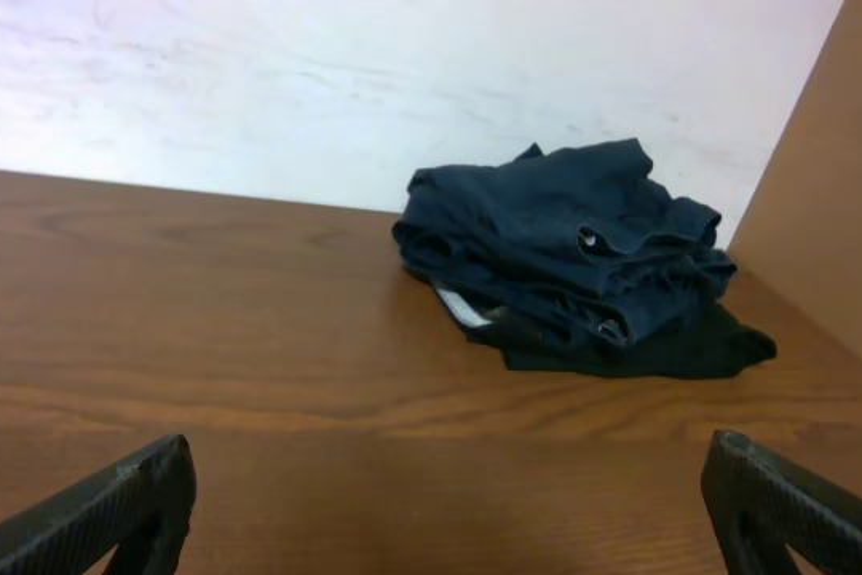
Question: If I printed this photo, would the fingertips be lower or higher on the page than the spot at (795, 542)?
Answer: higher

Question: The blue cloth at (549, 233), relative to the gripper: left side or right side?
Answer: right

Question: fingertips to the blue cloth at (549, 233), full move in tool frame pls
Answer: right 7.9 centimetres / down 5.8 centimetres / forward 30.7 centimetres

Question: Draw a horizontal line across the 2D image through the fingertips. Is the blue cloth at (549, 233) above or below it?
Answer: above

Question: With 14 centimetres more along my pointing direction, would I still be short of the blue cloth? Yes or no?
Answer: yes

